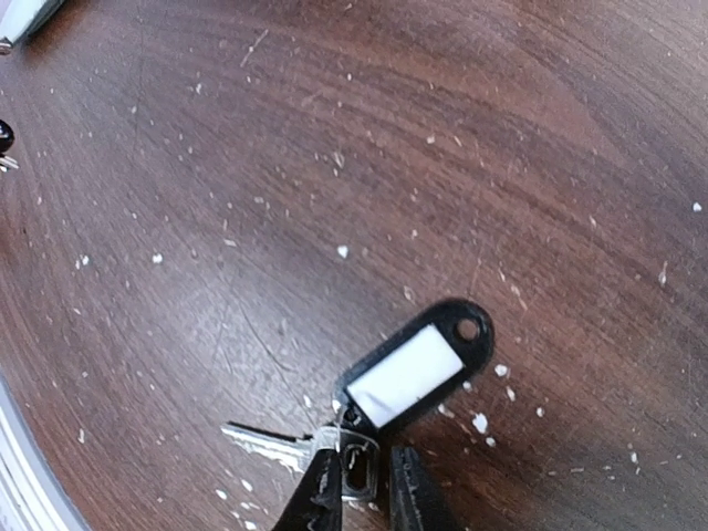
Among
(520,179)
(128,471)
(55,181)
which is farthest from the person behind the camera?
(55,181)

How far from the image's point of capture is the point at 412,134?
10.4cm

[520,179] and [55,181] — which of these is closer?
[520,179]

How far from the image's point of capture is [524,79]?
97 millimetres

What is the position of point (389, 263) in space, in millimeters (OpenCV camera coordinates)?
(8, 1, 102)

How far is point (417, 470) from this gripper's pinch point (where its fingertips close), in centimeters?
2.1

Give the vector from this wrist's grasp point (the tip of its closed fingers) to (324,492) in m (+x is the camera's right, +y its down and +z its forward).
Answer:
(-0.009, -0.003, -0.019)

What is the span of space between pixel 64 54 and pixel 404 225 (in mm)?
266

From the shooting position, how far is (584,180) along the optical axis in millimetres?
90

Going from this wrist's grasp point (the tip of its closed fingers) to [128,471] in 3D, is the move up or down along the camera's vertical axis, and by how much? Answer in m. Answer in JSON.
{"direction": "down", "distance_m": 0.035}

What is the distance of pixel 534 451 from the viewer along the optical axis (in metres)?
0.09

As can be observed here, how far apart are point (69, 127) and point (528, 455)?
0.26 meters

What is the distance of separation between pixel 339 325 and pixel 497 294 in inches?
1.73

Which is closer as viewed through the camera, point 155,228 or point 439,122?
point 439,122

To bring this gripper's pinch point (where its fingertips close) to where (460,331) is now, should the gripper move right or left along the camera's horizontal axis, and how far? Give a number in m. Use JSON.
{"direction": "right", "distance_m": 0.025}

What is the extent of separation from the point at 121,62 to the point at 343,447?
0.20 meters

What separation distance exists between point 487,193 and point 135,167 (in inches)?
5.32

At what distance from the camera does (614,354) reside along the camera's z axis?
8.3 cm

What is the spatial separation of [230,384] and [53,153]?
0.574 feet

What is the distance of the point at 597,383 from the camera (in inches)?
3.28

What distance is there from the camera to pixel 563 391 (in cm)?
8.6

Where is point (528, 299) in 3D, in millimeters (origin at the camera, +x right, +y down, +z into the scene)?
(44, 10, 91)

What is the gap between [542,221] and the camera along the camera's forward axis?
0.303 ft

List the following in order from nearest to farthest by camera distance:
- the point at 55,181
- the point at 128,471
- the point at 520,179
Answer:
the point at 520,179 → the point at 128,471 → the point at 55,181

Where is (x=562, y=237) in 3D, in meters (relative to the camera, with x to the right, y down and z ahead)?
(0.054, -0.006, 0.090)

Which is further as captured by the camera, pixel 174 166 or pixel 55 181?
pixel 55 181

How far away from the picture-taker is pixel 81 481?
13.1 centimetres
